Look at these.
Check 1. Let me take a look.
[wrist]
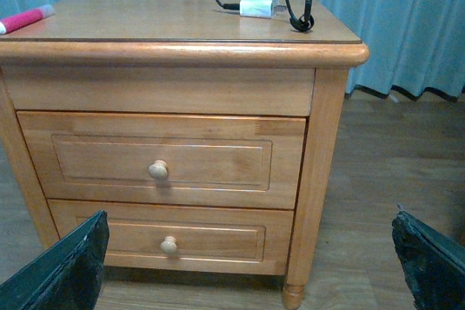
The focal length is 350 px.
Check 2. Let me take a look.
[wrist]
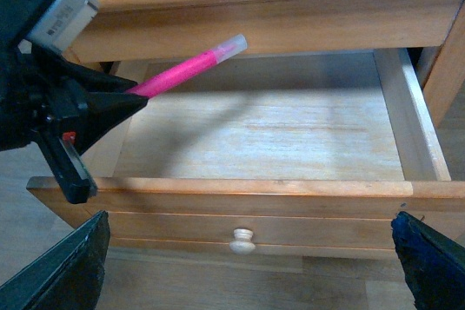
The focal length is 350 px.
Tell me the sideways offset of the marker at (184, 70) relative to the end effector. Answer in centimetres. Approximately 3.7 cm left.
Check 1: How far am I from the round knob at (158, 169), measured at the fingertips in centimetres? About 35.9 cm.
